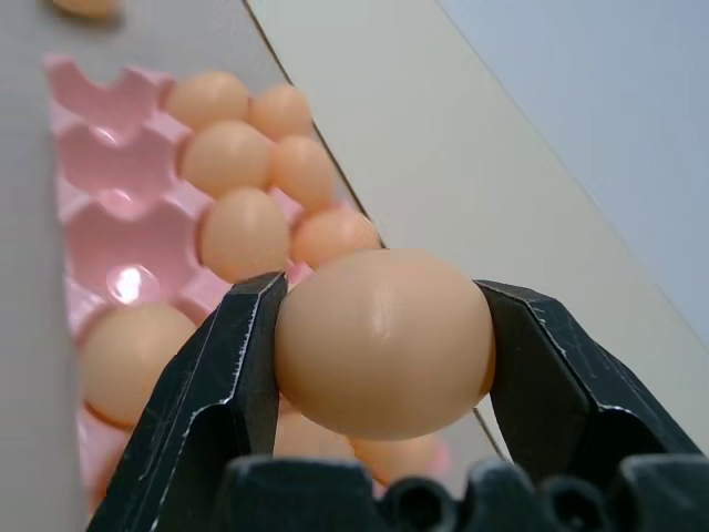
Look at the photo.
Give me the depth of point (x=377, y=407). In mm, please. 78 mm
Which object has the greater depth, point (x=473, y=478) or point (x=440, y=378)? Point (x=440, y=378)
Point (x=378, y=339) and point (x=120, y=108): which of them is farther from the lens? Point (x=120, y=108)
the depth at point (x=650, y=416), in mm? 60 mm
